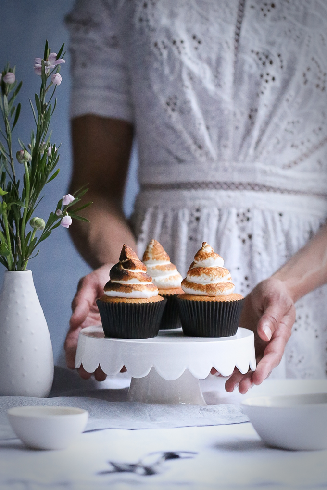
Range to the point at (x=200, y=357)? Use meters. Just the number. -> 0.804
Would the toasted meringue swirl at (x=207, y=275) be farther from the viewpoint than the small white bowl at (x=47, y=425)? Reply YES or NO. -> YES
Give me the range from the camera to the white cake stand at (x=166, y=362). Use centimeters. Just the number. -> 80.1
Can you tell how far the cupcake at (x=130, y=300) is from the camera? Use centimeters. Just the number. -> 85.7
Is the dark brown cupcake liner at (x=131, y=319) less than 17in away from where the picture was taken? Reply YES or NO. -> NO
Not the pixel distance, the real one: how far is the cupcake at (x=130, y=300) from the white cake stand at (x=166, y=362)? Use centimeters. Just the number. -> 9.1
